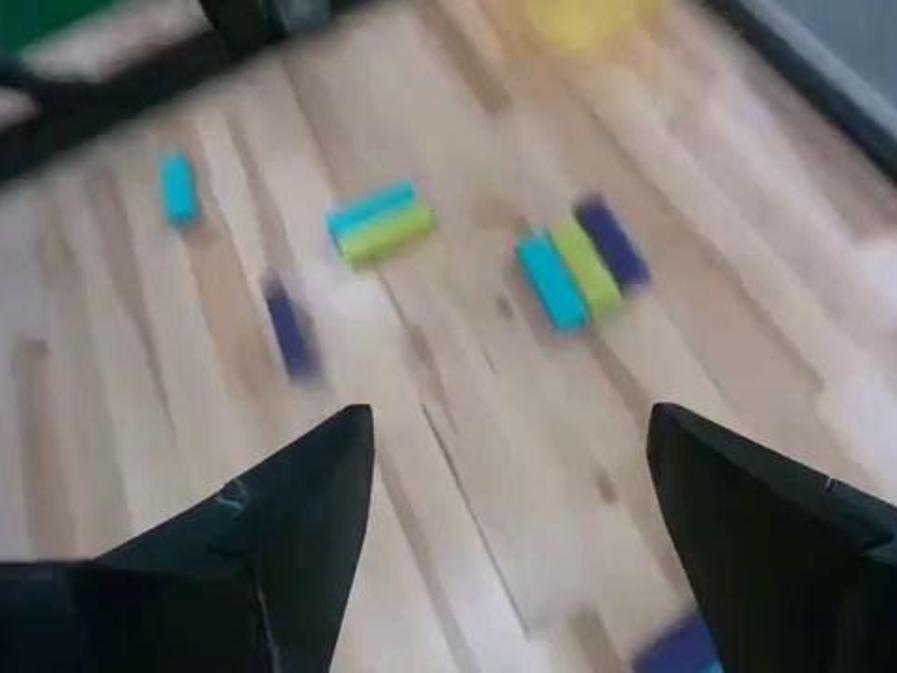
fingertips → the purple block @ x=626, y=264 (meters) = 0.332
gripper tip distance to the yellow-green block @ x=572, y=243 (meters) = 0.341
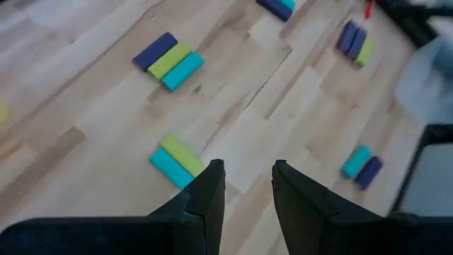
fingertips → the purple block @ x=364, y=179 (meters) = 0.421
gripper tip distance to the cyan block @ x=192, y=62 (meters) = 0.300
